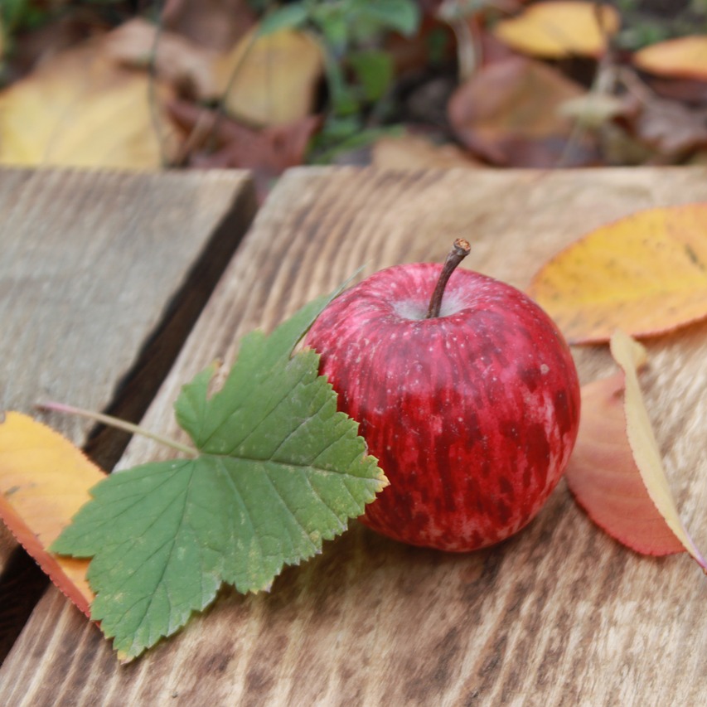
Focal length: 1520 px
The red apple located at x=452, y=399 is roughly 69 mm across.
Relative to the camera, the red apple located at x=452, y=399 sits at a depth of 352 mm.
